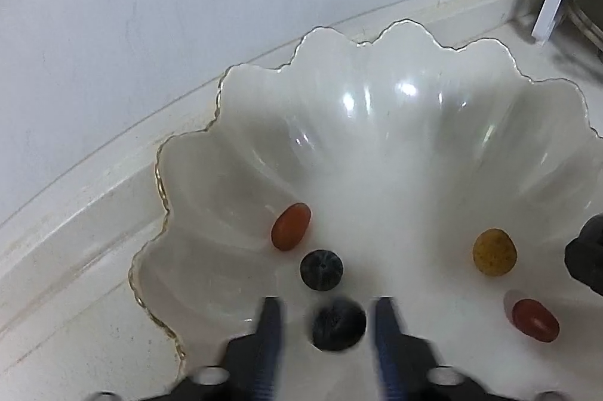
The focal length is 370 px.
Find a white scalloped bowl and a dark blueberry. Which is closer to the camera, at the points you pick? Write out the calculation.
White scalloped bowl: at (412, 144), depth ≈ 24.3 cm
Dark blueberry: at (339, 322), depth ≈ 11.6 cm
Compare the depths: 11.6 < 24.3
Closer: dark blueberry
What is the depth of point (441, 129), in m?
0.242
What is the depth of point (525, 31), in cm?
35.2
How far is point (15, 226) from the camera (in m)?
0.163
